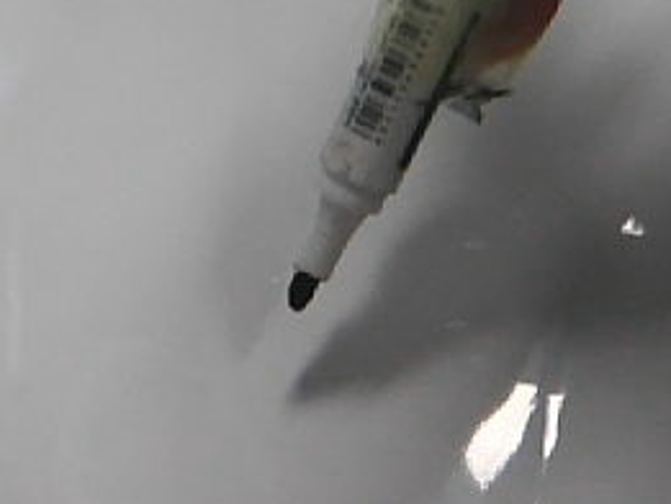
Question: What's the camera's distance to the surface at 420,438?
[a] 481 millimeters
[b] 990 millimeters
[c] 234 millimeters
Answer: [c] 234 millimeters

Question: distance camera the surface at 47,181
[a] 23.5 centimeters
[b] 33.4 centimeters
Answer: [a] 23.5 centimeters

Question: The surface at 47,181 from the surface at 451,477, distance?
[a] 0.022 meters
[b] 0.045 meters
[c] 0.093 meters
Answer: [c] 0.093 meters

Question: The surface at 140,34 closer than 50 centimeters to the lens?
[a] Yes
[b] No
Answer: [a] Yes

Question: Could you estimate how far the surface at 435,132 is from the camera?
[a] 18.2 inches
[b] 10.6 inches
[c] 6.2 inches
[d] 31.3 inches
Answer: [b] 10.6 inches

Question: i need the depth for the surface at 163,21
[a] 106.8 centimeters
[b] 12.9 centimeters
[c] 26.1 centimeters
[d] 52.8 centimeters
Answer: [c] 26.1 centimeters

